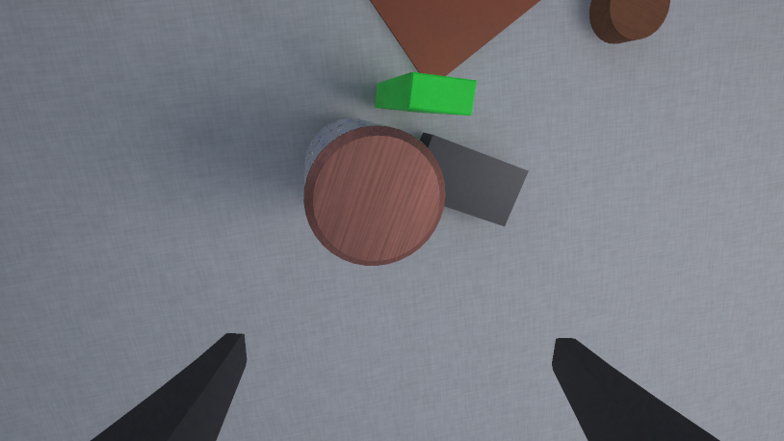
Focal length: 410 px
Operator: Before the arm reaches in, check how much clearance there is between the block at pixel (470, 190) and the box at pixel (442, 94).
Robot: Approx. 15mm
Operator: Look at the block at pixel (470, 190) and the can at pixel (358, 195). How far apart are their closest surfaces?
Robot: Approx. 10mm
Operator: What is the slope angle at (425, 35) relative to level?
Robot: Approx. 0°
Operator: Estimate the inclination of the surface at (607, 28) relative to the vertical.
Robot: Approx. 0°
